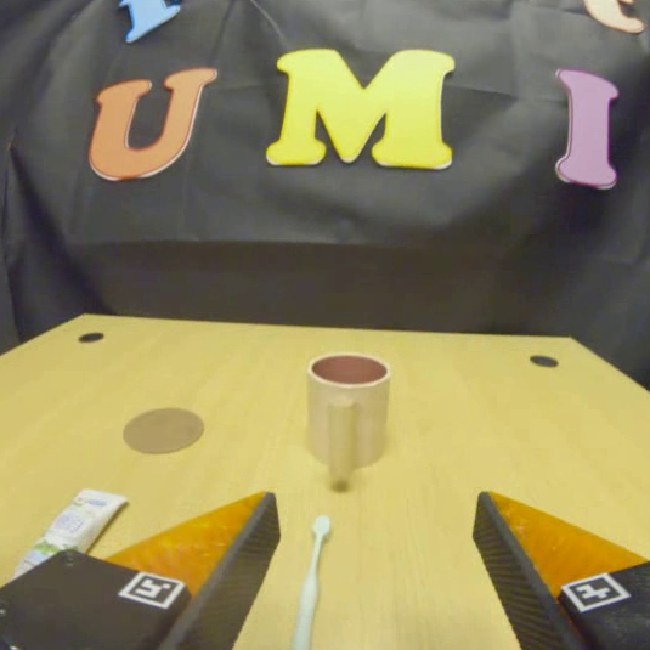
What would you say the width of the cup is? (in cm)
6.8 centimeters.
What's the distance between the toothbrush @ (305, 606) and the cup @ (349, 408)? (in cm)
17.1 centimeters.
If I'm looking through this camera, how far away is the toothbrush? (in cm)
18.3 centimeters.
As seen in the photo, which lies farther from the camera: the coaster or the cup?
The coaster.
